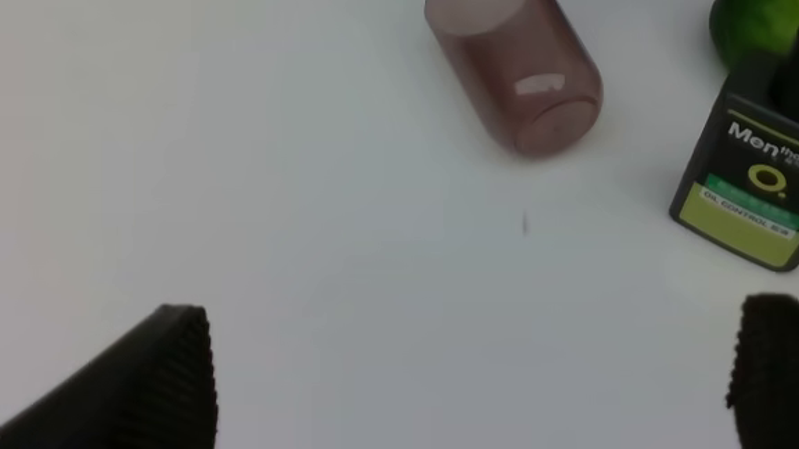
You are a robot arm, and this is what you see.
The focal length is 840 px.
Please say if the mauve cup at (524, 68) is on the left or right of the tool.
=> right
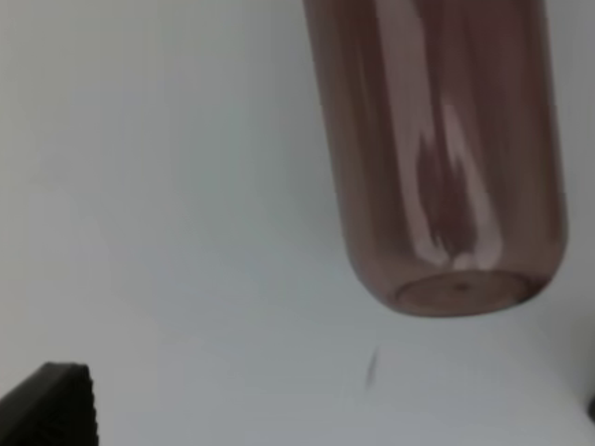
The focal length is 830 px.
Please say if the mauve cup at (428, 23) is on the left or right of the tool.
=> right
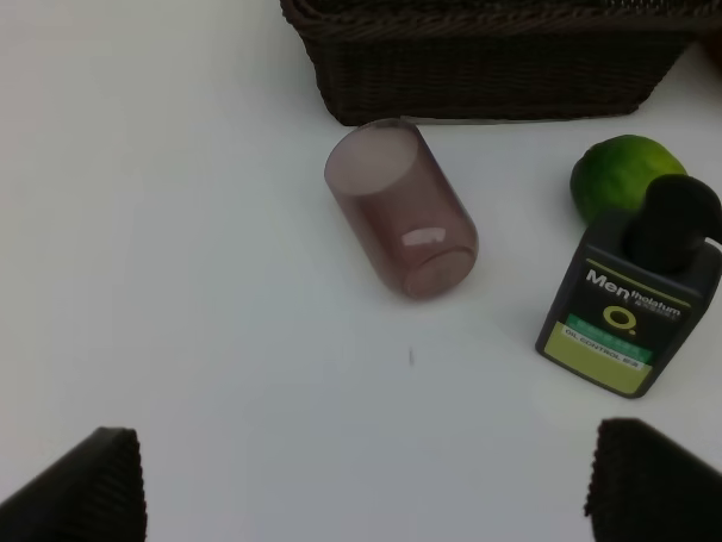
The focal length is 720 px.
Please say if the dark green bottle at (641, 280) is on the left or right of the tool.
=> right
